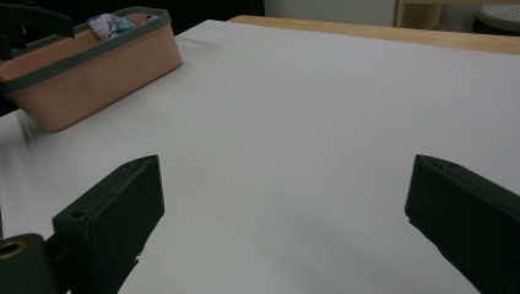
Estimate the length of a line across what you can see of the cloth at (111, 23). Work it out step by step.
Real size ≈ 5.6 cm
Edge pixels: (93, 31), (125, 17)
Size in pixels = √((125 − 93)² + (31 − 17)²) = 35 px
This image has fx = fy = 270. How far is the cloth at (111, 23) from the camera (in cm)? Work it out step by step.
Depth = focal length × real size / size in pixels = 270 × 5.6 / 35 = 43.2 cm
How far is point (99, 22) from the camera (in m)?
0.432
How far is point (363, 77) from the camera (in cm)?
32.4
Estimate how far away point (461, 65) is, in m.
0.297
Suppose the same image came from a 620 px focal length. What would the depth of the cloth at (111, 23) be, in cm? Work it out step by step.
Depth = focal length × real size / size in pixels = 620 × 5.6 / 35 = 99.2 cm
